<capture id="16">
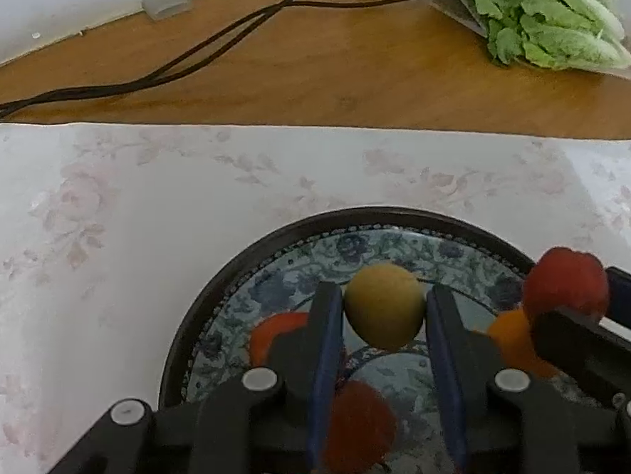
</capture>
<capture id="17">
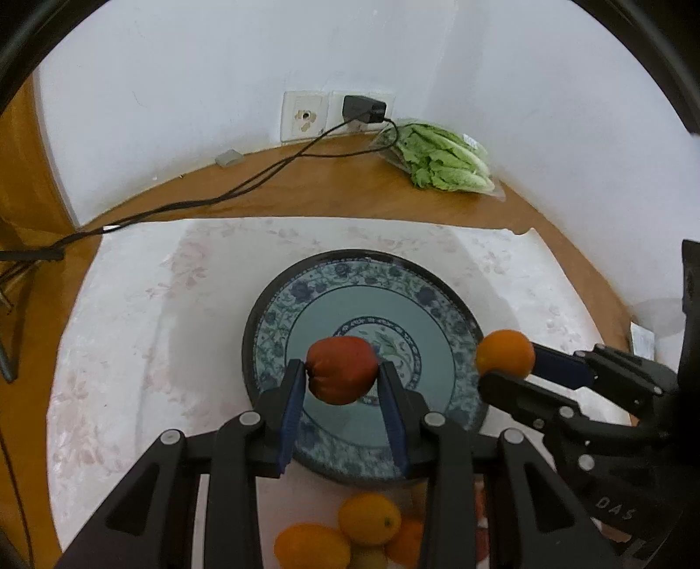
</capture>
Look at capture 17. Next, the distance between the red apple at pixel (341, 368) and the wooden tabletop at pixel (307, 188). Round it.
10 inches.
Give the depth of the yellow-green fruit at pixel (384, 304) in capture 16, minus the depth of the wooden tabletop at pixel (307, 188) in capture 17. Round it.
-7 inches.
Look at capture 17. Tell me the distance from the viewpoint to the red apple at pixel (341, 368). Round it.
4 inches.
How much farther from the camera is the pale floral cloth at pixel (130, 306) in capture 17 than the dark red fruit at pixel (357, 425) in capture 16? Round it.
2 inches.
